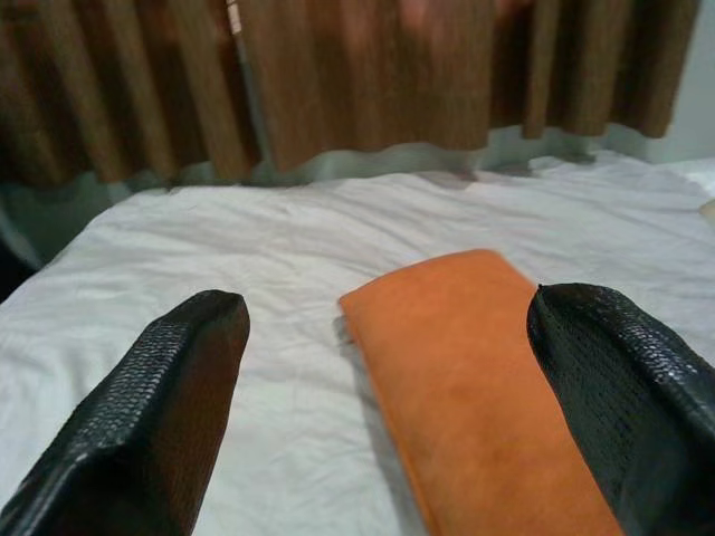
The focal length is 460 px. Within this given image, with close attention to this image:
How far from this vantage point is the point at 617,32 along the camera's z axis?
0.85 m

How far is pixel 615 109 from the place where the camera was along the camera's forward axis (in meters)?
0.96

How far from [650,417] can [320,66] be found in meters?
0.99

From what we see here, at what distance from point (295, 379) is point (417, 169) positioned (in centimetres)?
67.2

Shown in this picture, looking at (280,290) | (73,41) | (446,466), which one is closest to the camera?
(446,466)

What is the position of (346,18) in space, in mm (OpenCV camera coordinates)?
(-29, -487, 875)

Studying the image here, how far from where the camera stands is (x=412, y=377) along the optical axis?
0.40 m

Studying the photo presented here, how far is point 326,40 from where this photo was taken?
91.9 centimetres

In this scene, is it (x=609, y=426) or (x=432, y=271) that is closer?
(x=609, y=426)

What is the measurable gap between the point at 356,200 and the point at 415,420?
641 millimetres

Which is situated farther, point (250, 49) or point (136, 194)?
point (136, 194)

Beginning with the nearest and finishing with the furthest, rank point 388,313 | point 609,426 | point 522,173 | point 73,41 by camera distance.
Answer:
point 609,426
point 388,313
point 73,41
point 522,173

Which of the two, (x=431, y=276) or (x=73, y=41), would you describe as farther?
(x=73, y=41)

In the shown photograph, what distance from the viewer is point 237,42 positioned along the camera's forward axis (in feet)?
2.98

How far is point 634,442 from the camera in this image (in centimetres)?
6.7

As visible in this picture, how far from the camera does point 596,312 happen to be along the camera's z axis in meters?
0.08

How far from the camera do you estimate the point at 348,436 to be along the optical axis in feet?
1.45

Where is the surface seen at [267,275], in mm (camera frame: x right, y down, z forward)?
(-150, 12, 722)

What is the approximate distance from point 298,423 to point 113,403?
42.4cm

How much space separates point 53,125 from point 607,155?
47.54 inches

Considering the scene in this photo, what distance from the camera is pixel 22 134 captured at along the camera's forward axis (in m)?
0.92

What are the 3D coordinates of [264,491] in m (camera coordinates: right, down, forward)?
(-0.086, 0.198, 0.396)

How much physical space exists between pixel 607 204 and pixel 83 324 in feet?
2.96
